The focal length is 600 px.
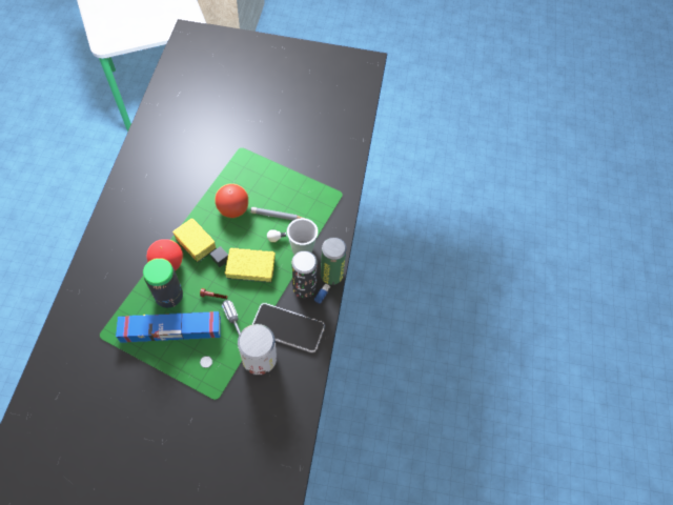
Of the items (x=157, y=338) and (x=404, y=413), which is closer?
(x=157, y=338)

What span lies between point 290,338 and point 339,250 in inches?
8.67

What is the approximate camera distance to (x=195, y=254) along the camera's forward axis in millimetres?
1372

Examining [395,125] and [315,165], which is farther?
[395,125]

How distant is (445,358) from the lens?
2.218m

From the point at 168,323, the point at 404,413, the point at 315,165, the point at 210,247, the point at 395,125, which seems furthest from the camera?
the point at 395,125

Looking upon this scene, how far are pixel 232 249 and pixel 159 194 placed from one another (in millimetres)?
259

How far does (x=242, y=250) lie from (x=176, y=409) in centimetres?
37.8

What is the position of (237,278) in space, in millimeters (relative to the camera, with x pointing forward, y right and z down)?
(1376, -227, 59)

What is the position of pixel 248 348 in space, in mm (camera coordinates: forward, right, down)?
(1194, -174, 191)

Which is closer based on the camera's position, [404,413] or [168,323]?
[168,323]

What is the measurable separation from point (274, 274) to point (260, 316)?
0.369 feet

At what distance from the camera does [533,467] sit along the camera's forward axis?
204.9 centimetres

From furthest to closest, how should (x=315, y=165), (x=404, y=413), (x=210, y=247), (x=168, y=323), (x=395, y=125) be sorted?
(x=395, y=125) > (x=404, y=413) > (x=315, y=165) > (x=210, y=247) > (x=168, y=323)

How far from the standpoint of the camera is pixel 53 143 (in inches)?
101.82

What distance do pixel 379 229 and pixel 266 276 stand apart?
1159 mm

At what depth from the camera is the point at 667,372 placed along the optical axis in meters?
2.235

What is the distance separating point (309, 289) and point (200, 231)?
0.295 meters

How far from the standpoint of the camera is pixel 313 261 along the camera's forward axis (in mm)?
1269

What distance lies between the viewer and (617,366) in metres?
2.237

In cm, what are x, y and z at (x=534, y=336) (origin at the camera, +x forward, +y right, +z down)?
(227.8, 75.0, 31.6)

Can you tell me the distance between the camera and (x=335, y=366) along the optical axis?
218.2cm

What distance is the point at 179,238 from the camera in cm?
139.0
